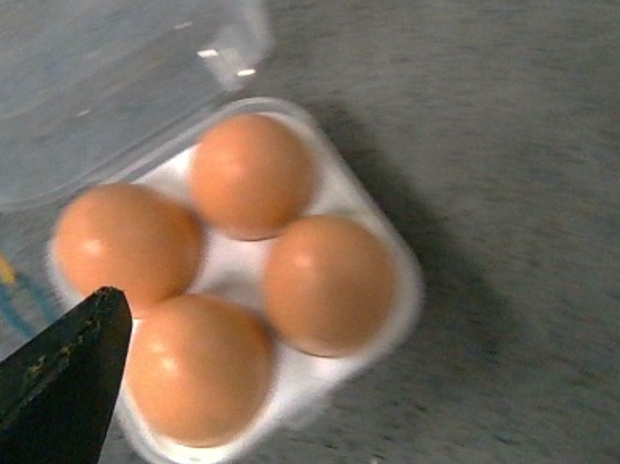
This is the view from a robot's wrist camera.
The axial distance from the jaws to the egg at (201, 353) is 5 cm.
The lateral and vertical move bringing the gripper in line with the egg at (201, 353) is 4 cm left and 7 cm down.
